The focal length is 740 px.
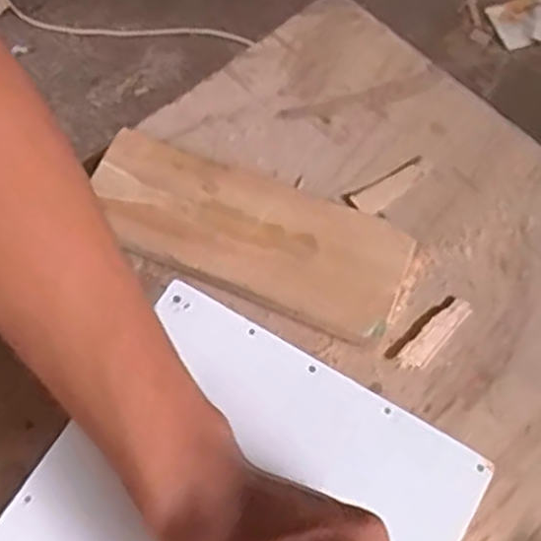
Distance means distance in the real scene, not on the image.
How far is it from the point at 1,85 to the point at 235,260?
0.202 metres

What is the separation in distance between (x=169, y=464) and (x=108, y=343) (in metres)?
0.059

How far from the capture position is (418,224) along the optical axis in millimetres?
517

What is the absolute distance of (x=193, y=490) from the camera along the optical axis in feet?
1.056

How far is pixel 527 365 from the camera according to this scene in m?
0.479

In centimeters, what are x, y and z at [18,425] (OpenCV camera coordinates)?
(-15.9, 9.7, 46.4)

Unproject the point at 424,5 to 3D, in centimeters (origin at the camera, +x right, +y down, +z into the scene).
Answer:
(34.2, -59.5, 163.1)

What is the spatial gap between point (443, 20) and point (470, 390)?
1.328 meters

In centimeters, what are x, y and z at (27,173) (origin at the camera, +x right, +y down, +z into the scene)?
(-10.8, -4.3, 32.2)

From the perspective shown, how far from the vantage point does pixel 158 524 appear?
1.065 ft

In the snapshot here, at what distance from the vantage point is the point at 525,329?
0.491 m

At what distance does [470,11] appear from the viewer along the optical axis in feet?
5.208

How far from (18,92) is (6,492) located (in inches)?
9.70

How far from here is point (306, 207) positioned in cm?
50.9

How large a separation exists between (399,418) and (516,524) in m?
0.111

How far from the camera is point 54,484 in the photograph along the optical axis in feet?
1.228

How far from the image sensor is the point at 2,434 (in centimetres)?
46.1

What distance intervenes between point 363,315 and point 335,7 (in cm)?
28.1
